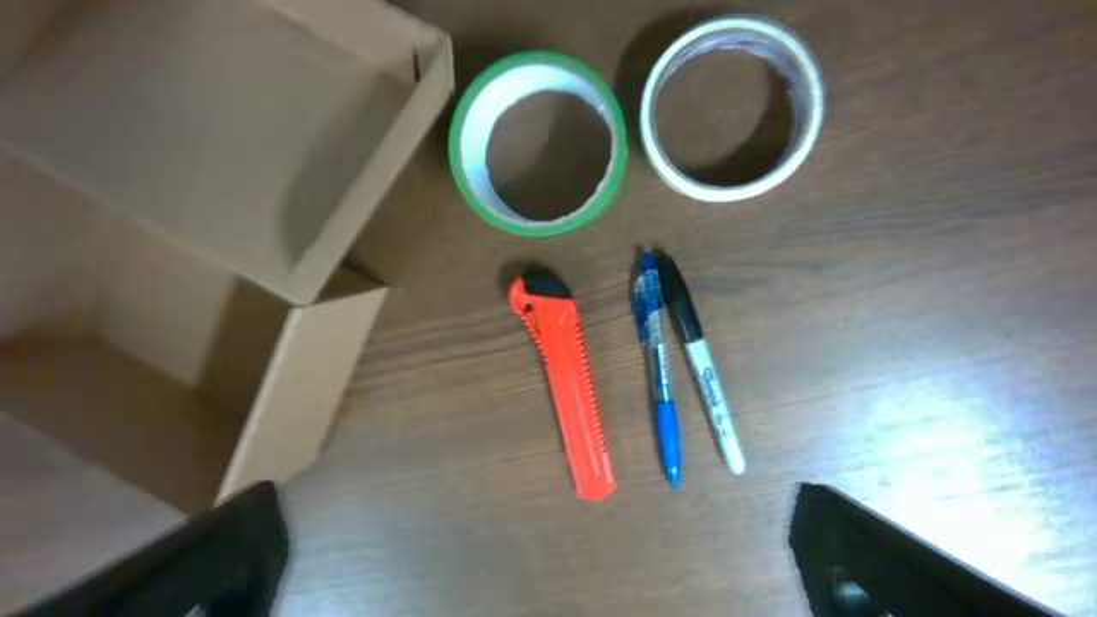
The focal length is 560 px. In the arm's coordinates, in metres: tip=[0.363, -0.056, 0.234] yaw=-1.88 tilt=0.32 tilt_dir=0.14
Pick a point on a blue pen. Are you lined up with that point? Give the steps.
Blue pen: at (648, 290)
Where the gripper would land: (603, 306)
Offset right in the picture ~ 0.026 m
Offset up in the picture ~ 0.011 m
Picture right, in the arm's axes = (cos(yaw), sin(yaw)) = (cos(-1.88), sin(-1.88)) = (-0.304, -0.953)
Picture up, in the arm's axes = (-sin(yaw), cos(yaw)) = (0.953, -0.304)
Move = offset right * picture right + offset up * picture up = 0.026 * (-0.304, -0.953) + 0.011 * (0.953, -0.304) = (0.003, -0.028) m
Target = tip + move = (0.363, -0.056) + (0.003, -0.028) = (0.366, -0.084) m
Length of the move = sqrt(0.003**2 + (-0.028)**2) = 0.028 m
Lined up (within 0.02 m)? 0.028 >= 0.02, so no
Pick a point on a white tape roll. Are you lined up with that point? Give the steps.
White tape roll: at (744, 33)
Where the gripper would land: (603, 306)
Offset right in the picture ~ 0.070 m
Offset up in the picture ~ 0.145 m
Picture right, in the arm's axes = (cos(yaw), sin(yaw)) = (cos(-1.88), sin(-1.88)) = (-0.304, -0.953)
Picture up, in the arm's axes = (-sin(yaw), cos(yaw)) = (0.953, -0.304)
Move = offset right * picture right + offset up * picture up = 0.070 * (-0.304, -0.953) + 0.145 * (0.953, -0.304) = (0.117, -0.111) m
Target = tip + move = (0.363, -0.056) + (0.117, -0.111) = (0.480, -0.167) m
Length of the move = sqrt(0.117**2 + (-0.111)**2) = 0.161 m
Lined up (within 0.02 m)? 0.161 >= 0.02, so no
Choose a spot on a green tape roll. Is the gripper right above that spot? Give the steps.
Green tape roll: at (532, 74)
Where the gripper would land: (603, 306)
Offset right in the picture ~ -0.038 m
Offset up in the picture ~ 0.125 m
Picture right, in the arm's axes = (cos(yaw), sin(yaw)) = (cos(-1.88), sin(-1.88)) = (-0.304, -0.953)
Picture up, in the arm's axes = (-sin(yaw), cos(yaw)) = (0.953, -0.304)
Move = offset right * picture right + offset up * picture up = -0.038 * (-0.304, -0.953) + 0.125 * (0.953, -0.304) = (0.131, -0.002) m
Target = tip + move = (0.363, -0.056) + (0.131, -0.002) = (0.494, -0.058) m
Length of the move = sqrt(0.131**2 + (-0.002)**2) = 0.131 m
Lined up (within 0.02 m)? 0.131 >= 0.02, so no
